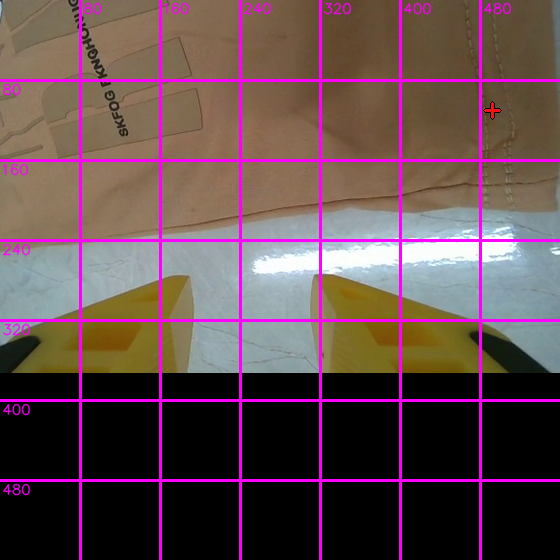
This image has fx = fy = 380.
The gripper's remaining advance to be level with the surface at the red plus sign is 1.5 inches.
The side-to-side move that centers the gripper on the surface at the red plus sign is 2.8 inches right.
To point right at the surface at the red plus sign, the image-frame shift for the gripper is up.
